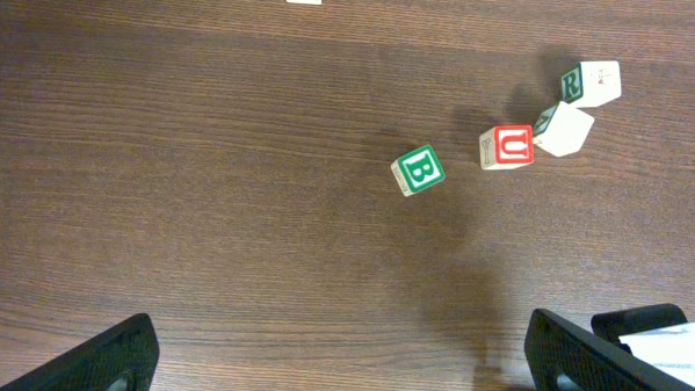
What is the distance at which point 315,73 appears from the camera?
0.328 metres

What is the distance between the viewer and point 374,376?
0.308 metres

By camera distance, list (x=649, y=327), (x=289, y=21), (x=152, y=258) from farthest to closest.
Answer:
(x=289, y=21) > (x=152, y=258) > (x=649, y=327)

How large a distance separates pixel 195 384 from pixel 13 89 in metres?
0.295

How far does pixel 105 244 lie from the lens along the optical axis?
1.019ft

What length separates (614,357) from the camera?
0.237 feet

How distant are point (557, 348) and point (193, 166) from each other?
0.987ft

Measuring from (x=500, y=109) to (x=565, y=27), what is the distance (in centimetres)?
9.9

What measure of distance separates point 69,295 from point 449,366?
1.053 ft

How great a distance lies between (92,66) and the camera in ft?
1.060

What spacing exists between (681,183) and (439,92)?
8.95 inches

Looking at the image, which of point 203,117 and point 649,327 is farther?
point 203,117

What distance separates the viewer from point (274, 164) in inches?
12.62

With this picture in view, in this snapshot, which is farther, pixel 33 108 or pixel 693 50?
pixel 693 50

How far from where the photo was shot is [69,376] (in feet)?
0.213

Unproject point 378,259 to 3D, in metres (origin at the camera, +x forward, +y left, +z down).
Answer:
(0.316, -0.026, 0.054)

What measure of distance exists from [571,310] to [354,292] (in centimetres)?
18.5

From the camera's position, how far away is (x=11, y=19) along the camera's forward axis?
1.065 ft

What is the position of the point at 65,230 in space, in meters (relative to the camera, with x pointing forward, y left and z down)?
(0.311, 0.236, 0.029)

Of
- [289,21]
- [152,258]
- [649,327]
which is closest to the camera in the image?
[649,327]

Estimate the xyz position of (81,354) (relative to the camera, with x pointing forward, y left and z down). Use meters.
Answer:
(0.069, 0.050, 0.030)

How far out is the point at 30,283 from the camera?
1.004 ft

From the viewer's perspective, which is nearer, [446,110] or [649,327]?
[649,327]
